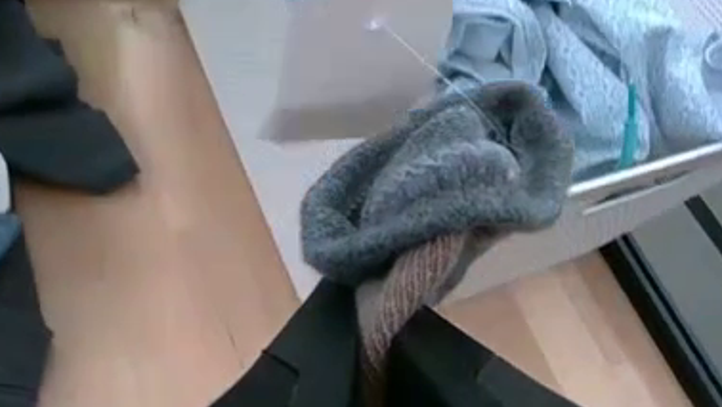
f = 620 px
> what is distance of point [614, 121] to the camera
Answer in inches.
12.4 in
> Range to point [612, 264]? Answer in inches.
21.1 in
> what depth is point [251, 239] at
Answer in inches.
17.3 in
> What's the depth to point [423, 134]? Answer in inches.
4.0 in
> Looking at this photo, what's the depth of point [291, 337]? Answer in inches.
3.1 in
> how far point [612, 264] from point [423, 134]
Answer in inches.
18.9 in
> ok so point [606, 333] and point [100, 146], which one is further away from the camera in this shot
point [606, 333]
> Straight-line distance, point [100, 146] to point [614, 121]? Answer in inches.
12.6 in
